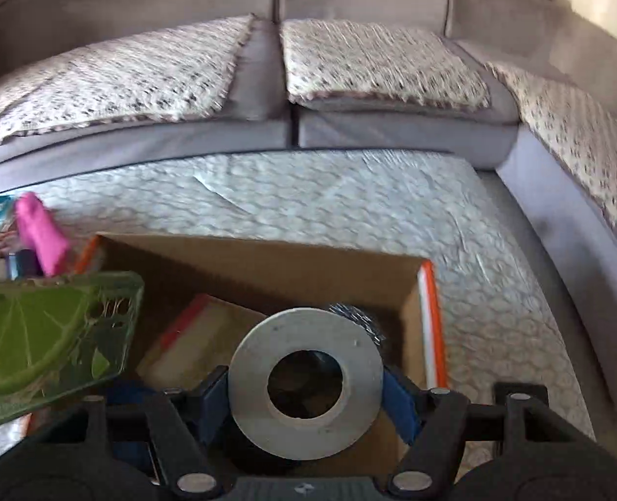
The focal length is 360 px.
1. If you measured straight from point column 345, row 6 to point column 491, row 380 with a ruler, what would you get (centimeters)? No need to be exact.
approx. 145 centimeters
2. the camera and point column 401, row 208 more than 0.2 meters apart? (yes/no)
yes
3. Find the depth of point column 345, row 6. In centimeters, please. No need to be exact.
approx. 123 centimeters
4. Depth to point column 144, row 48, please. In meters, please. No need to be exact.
approx. 0.97 meters
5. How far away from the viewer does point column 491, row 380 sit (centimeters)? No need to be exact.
approx. 32 centimeters
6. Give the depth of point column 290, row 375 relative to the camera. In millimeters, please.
approx. 288 millimeters
